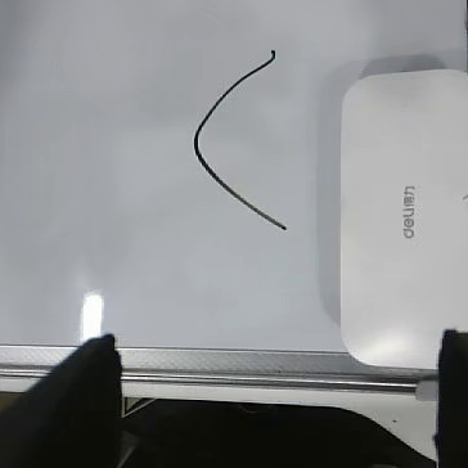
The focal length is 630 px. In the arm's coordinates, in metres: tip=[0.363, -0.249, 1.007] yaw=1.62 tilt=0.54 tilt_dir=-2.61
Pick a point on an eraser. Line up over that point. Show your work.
Eraser: pixel (410, 214)
Where the gripper would land: (366, 317)
Offset right in the image ≈ 0.020 m
Offset up in the image ≈ 0.044 m
Image right, in the arm's axes = (cos(yaw), sin(yaw)) = (cos(1.62), sin(1.62)) = (-0.049, 0.999)
Image up, in the arm's axes = (-sin(yaw), cos(yaw)) = (-0.999, -0.049)
Move = offset right · image right + offset up · image up = 0.020 · (-0.049, 0.999) + 0.044 · (-0.999, -0.049) = (-0.045, 0.018) m
New position = tip + move = (0.363, -0.249) + (-0.045, 0.018) = (0.318, -0.231) m
Distance to move = √((-0.045)² + 0.018²) = 0.048 m
Lined up to begin with (within 0.02 m)? 0.048 ≥ 0.02, so no
